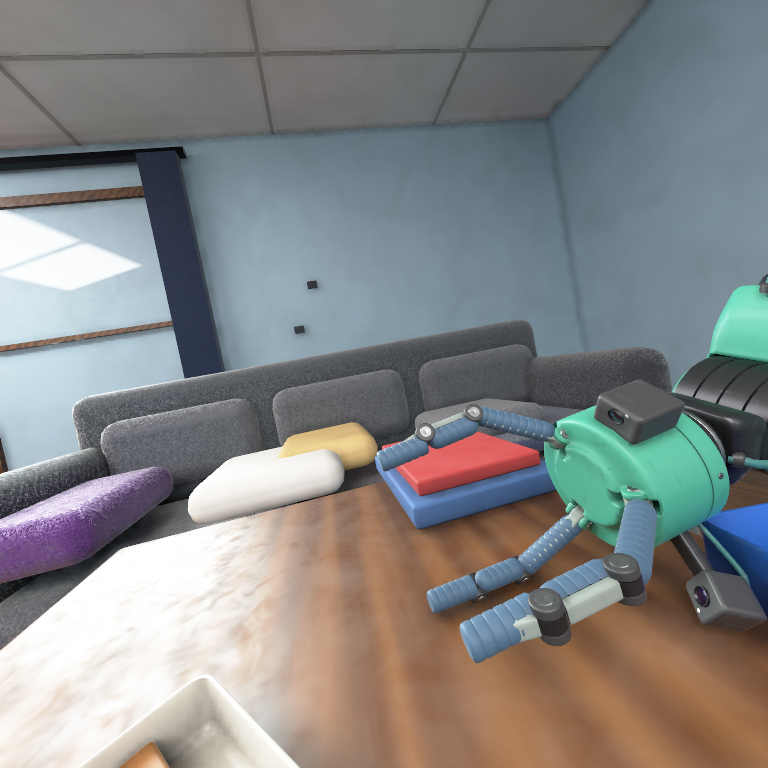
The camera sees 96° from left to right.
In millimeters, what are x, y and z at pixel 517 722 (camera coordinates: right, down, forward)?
(69, 176, 178)

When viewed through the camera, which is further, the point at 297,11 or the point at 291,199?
the point at 291,199

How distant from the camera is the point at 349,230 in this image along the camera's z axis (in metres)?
2.51

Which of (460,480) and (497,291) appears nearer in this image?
(460,480)

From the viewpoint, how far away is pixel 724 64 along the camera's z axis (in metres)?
1.69

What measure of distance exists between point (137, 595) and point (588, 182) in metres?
3.31

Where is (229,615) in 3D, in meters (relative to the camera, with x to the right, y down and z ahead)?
(-0.140, 0.210, 0.311)

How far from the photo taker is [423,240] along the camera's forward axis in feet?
8.58

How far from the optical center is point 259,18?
1.64 metres

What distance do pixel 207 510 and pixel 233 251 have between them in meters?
1.92

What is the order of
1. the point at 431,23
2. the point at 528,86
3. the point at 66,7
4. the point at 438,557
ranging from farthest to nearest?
the point at 528,86, the point at 431,23, the point at 66,7, the point at 438,557

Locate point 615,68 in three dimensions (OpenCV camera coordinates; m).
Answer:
(1.485, -2.024, 2.200)

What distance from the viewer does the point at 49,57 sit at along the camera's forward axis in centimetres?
163.2

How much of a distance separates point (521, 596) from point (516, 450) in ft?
1.06

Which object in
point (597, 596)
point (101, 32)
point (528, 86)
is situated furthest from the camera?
point (528, 86)

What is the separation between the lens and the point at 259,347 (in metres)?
2.40

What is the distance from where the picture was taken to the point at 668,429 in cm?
21.7

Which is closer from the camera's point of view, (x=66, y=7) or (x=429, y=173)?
(x=66, y=7)

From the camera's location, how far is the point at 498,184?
8.946 feet

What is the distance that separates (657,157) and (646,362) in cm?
165.0

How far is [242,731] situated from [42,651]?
27.9 cm

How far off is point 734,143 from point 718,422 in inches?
95.87

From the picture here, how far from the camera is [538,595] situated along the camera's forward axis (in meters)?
0.16
